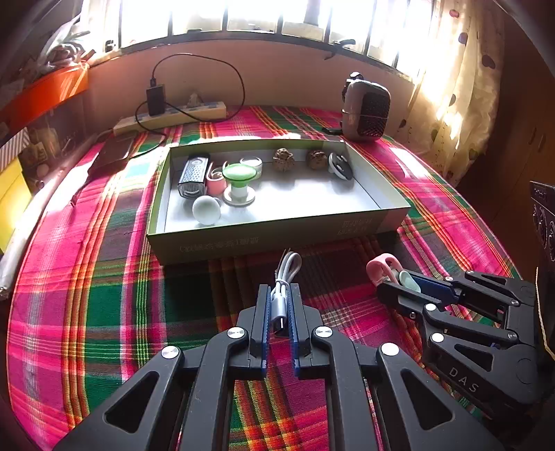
the open box at (277, 239) compared to the black charger at (155, 99), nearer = open box
the plaid cloth at (103, 295) compared to the spot at pixel (341, 360), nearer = spot at pixel (341, 360)
the spot at pixel (310, 386) depth estimate (centimeters) = 10.8
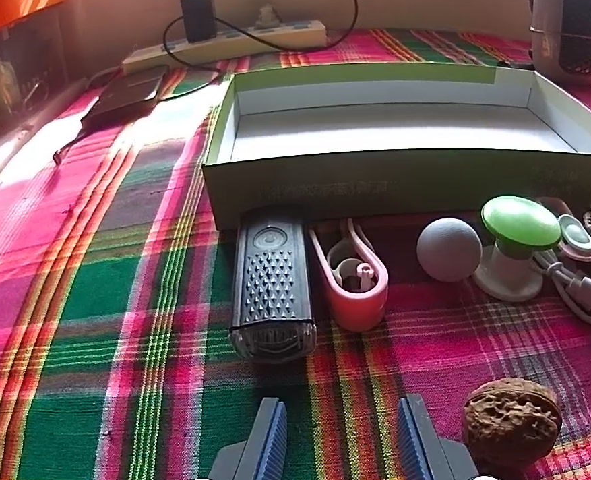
the grey ball at (448, 249) compared to the spot at pixel (321, 388), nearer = spot at pixel (321, 388)
the black bike light at (271, 283) compared to the charger at (199, 17), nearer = black bike light
the green-topped knob at (516, 232) depth estimate (centimeters) = 13.7
